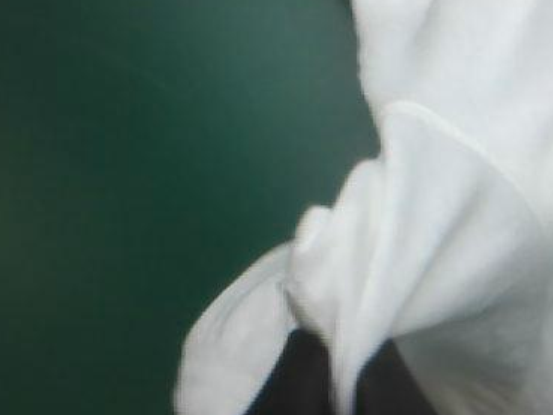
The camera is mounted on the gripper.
<question>How far off is the spot at (245, 60) from the spot at (107, 60)?
[A] 2.9 in
[B] 4.8 in
[C] 1.7 in
[D] 1.0 in</question>
<answer>A</answer>
<question>Which sits further from the lens, the spot at (294, 409) or the spot at (66, 78)?
[A] the spot at (66, 78)
[B] the spot at (294, 409)</question>
<answer>A</answer>
<question>Give me the range from the camera to the spot at (245, 60).
[A] 8.3 in
[B] 14.4 in</question>
<answer>B</answer>
<question>Tell me the distance between the camera and the spot at (146, 95).
[A] 9.9 in
[B] 14.8 in</question>
<answer>B</answer>
<question>What distance separates the spot at (107, 60) from the camera?
[A] 15.1 in
[B] 24.2 in</question>
<answer>A</answer>
<question>The spot at (66, 78) from the spot at (146, 95), distance?
[A] 1.7 in
[B] 2.5 in</question>
<answer>A</answer>
<question>I'd like the distance from the camera to the spot at (343, 60).
[A] 8.2 in
[B] 23.4 in
[C] 13.8 in</question>
<answer>C</answer>
